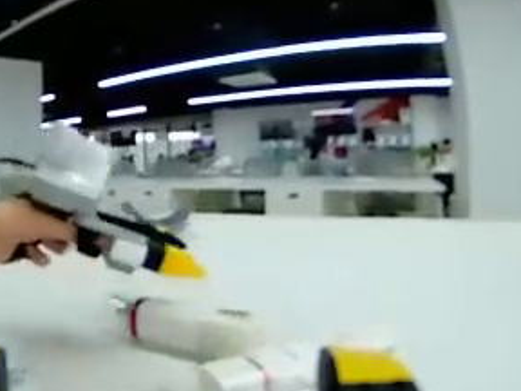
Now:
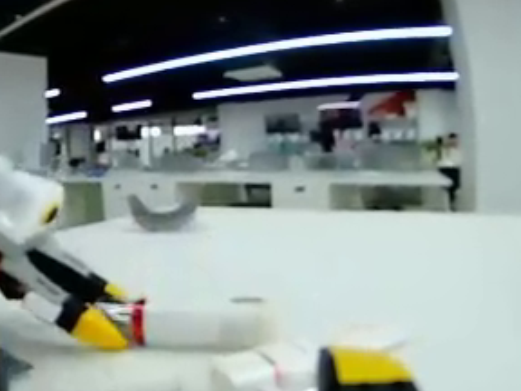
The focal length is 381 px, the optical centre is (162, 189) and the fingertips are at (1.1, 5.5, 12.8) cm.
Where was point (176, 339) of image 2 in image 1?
[167, 345]
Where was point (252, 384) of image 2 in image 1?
[240, 389]
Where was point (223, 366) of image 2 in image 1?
[212, 371]
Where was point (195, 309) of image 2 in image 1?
[185, 317]
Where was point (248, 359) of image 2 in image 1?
[237, 364]
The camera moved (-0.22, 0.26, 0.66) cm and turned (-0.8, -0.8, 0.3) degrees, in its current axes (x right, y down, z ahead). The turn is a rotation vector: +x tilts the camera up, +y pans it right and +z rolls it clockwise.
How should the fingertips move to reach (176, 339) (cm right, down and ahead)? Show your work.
Same point in image 1: (167, 345)
Lens distortion: small
Corrected for the turn = (167, 345) rotated by (0.8, 0.8, -0.3) degrees = (173, 339)
Shift in x = 173 - 176 = -3 px, too small to triangulate
Depth by eye ≈ 32.4 cm
Right of the camera ≈ 1.3 cm
Down from the camera ≈ 13.5 cm
Offset = (right, down, depth) - fingertips = (1.3, 13.5, 32.4) - (1.1, 5.5, 12.8) = (0.2, 8.0, 19.6) cm
Between the fingers? no
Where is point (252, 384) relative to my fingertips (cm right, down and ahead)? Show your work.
Same point in image 1: (240, 389)
Lens distortion: too large to triangulate
Depth by eye ≈ 22.2 cm
Right of the camera ≈ 5.9 cm
Down from the camera ≈ 12.8 cm
Offset = (right, down, depth) - fingertips = (5.9, 12.8, 22.2) - (1.1, 5.5, 12.8) = (4.8, 7.3, 9.4) cm
Between the fingers? no
